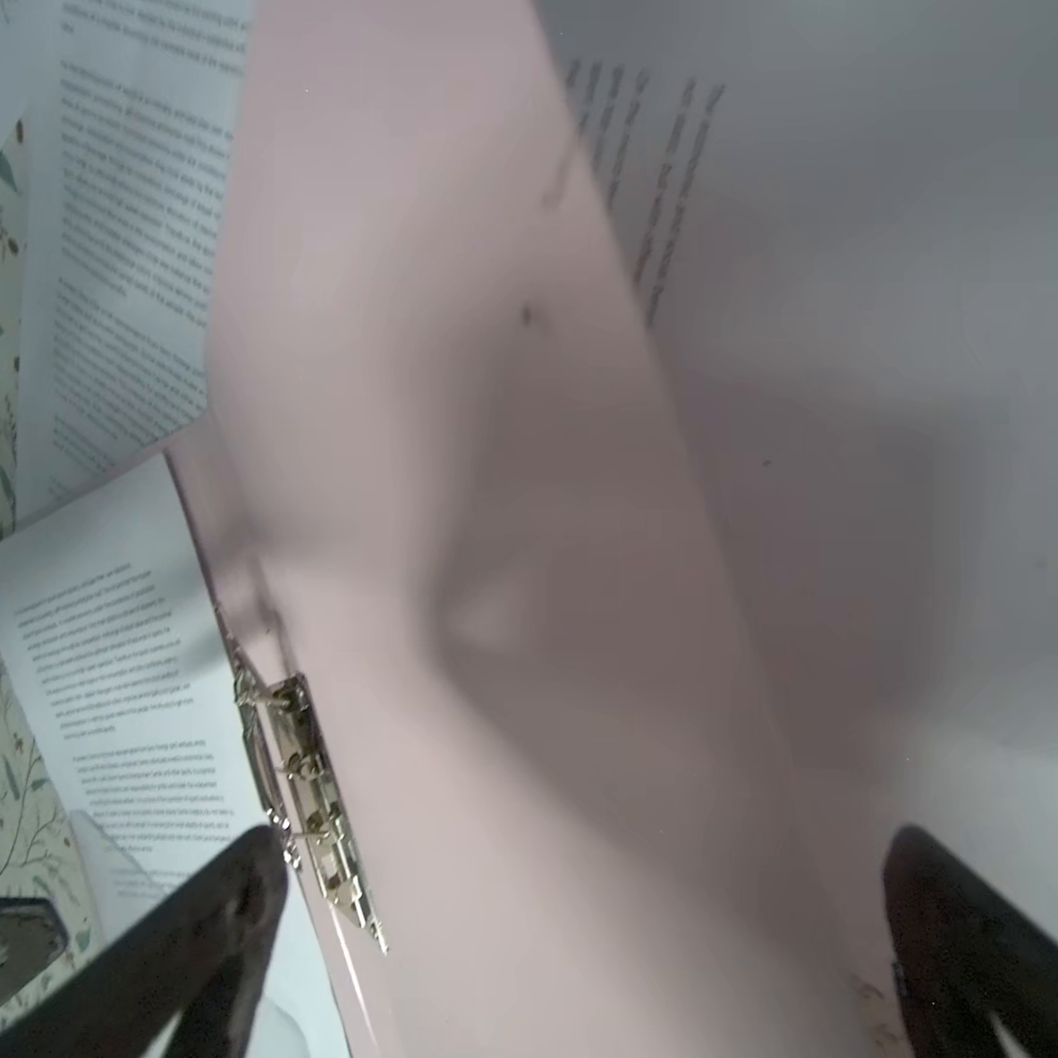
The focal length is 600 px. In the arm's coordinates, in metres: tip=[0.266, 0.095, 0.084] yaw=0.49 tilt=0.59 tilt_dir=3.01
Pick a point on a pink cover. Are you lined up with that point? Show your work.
Pink cover: at (435, 467)
Where the gripper would land: (714, 687)
Error right in the image: about -0.091 m
Error up in the image: about 0.052 m
Image right, in the arm's axes = (cos(yaw), sin(yaw)) = (cos(0.49), sin(0.49)) = (0.882, 0.471)
Image up, in the arm's axes = (-sin(yaw), cos(yaw)) = (-0.471, 0.882)
Move = error right * image right + error up * image up = -0.091 * (0.882, 0.471) + 0.052 * (-0.471, 0.882) = (-0.105, 0.003) m
New position = tip + move = (0.266, 0.095) + (-0.105, 0.003) = (0.161, 0.098) m
Length of the move = sqrt((-0.105)^2 + 0.003^2) = 0.105 m
Lined up (within 0.02 m)? 0.105 >= 0.02, so no
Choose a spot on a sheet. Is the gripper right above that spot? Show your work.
Sheet: at (90, 586)
Where the gripper would land: (714, 687)
Error right in the image: about -0.320 m
Error up in the image: about -0.011 m (measured in the arm's xy plane; from this camera angle, the point appears above the landing spot)
Image right, in the arm's axes = (cos(yaw), sin(yaw)) = (cos(0.49), sin(0.49)) = (0.882, 0.471)
Image up, in the arm's axes = (-sin(yaw), cos(yaw)) = (-0.471, 0.882)
Move = error right * image right + error up * image up = -0.320 * (0.882, 0.471) + (-0.011) * (-0.471, 0.882) = (-0.277, -0.160) m
New position = tip + move = (0.266, 0.095) + (-0.277, -0.160) = (-0.011, -0.065) m
Length of the move = sqrt((-0.277)^2 + (-0.160)^2) = 0.320 m
Lined up (within 0.02 m)? 0.320 >= 0.02, so no
